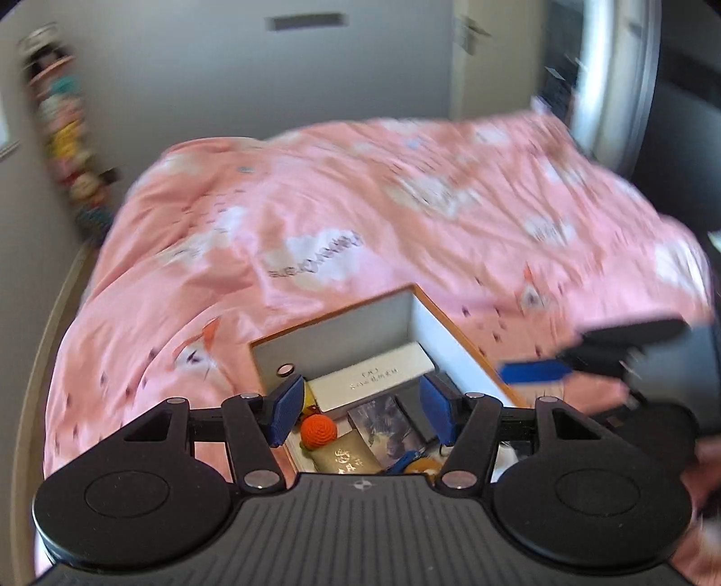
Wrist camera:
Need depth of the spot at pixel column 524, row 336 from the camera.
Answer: 18.6 inches
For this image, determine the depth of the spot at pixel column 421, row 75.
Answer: 71.6 inches
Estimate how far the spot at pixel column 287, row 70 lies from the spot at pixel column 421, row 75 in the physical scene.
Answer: 34.0 inches
